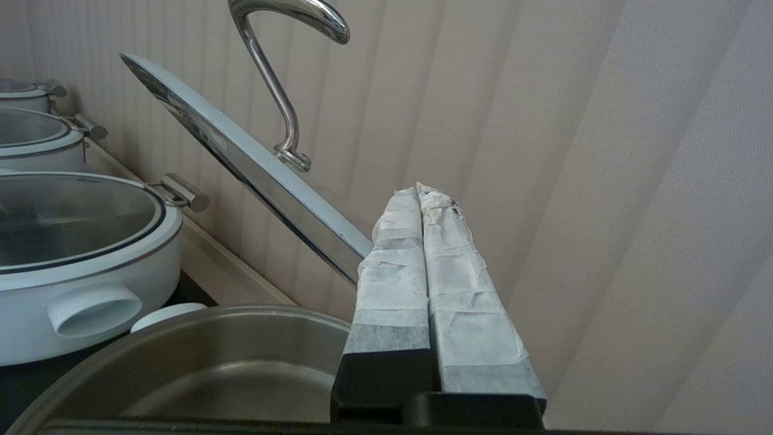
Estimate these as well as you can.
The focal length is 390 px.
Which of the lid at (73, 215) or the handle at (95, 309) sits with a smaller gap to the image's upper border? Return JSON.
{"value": "the lid"}
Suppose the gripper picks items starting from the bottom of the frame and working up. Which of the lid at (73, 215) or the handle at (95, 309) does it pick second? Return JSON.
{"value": "the lid"}
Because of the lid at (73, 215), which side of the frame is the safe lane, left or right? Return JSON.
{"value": "right"}
